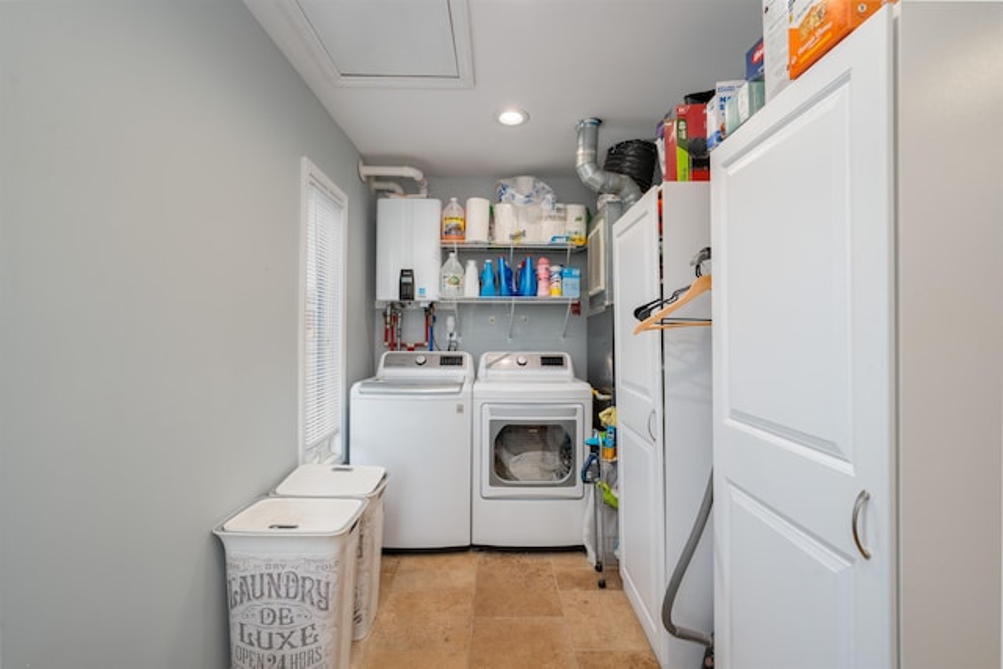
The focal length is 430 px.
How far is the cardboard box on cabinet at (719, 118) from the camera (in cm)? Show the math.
Opposite edges: (734, 80), (707, 149)
Real size ~ 23.4 cm
Size in the image = sqrt((734 - 707)**2 + (149 - 80)**2) = 74 px
Distance = focal length * real size / size in the image = 430 * 23.4 / 74 = 136.0 cm
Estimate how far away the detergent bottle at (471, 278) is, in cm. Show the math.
Opposite edges: (471, 259), (471, 297)
Real size ~ 26.6 cm
Size in the image = 297 - 259 = 38 px
Distance = focal length * real size / size in the image = 430 * 26.6 / 38 = 301.0 cm
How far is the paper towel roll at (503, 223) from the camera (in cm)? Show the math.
Opposite edges: (505, 202), (503, 244)
Real size ~ 28.6 cm
Size in the image = sqrt((505 - 503)**2 + (244 - 202)**2) = 42 px
Distance = focal length * real size / size in the image = 430 * 28.6 / 42 = 292.8 cm
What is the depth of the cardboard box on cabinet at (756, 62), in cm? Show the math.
Opposite edges: (757, 39), (756, 80)
Real size ~ 11.6 cm
Size in the image = sqrt((757 - 756)**2 + (80 - 39)**2) = 41 px
Distance = focal length * real size / size in the image = 430 * 11.6 / 41 = 121.7 cm
